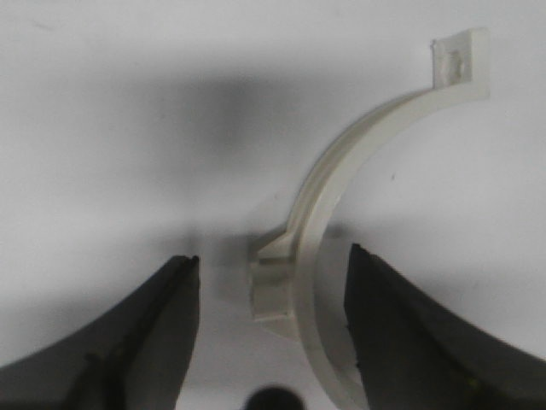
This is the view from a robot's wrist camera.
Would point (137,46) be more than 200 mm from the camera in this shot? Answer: No.
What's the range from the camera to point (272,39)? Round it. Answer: About 13 cm.
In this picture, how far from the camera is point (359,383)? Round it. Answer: About 14 cm.
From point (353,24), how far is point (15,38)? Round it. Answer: About 10 cm.
